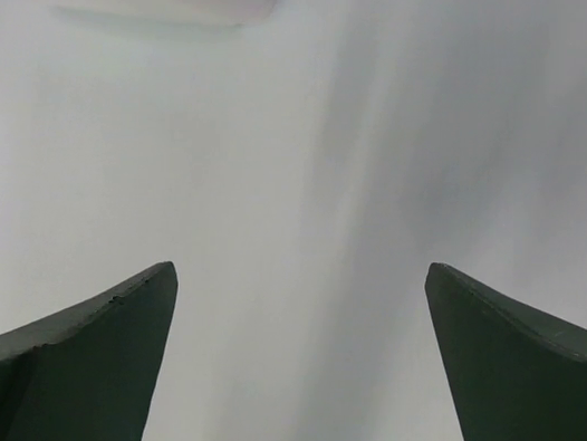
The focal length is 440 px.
[request] Pick the farther one: the surface at (153, 219) or the surface at (469, 197).
[a] the surface at (153, 219)
[b] the surface at (469, 197)
[reply] [a] the surface at (153, 219)
[request] How much farther off is the surface at (291, 191) than the surface at (470, 170)?
[a] 4.1 inches
[b] 7.9 inches
[c] 2.2 inches
[reply] [c] 2.2 inches
[request] What's the distance from my viewpoint to the surface at (267, 262)?
[a] 51.9 inches
[b] 26.4 inches
[c] 13.5 inches
[reply] [c] 13.5 inches
[request] Find the distance between the surface at (535, 98) and the camera.
[a] 10.2 inches
[b] 17.3 inches
[reply] [a] 10.2 inches
